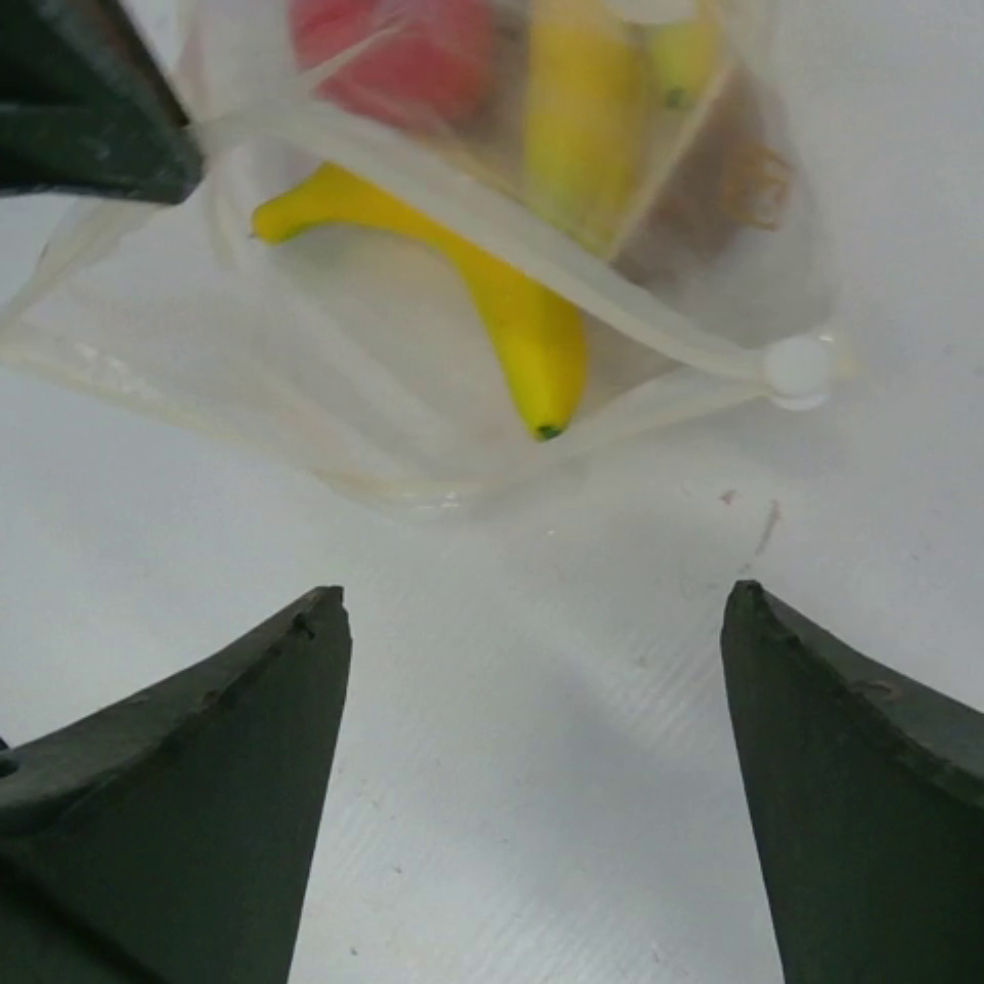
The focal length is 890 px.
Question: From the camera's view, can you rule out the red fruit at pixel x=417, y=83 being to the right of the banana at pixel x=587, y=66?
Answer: yes

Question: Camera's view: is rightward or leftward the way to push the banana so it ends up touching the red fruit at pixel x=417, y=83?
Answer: leftward

